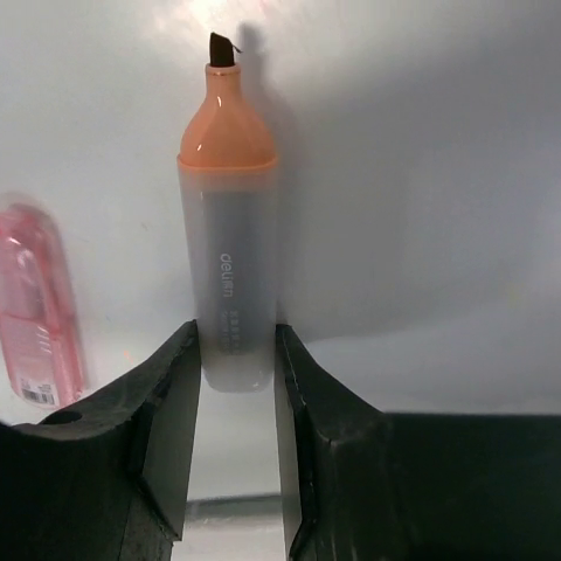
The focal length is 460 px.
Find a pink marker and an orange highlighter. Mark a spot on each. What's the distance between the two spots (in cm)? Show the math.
Pink marker: pixel (20, 244), depth ≈ 14.1 cm
Orange highlighter: pixel (228, 152), depth ≈ 9.9 cm
Difference across the image ≈ 6.9 cm
Depth difference = 14.1 - 9.9 = 4.2 cm
Distance = √(difference across the image² + depth difference²) = √(6.9² + 4.2²) = 8.1 cm
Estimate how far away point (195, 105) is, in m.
0.111
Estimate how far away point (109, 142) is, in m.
0.122
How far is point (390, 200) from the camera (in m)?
0.115
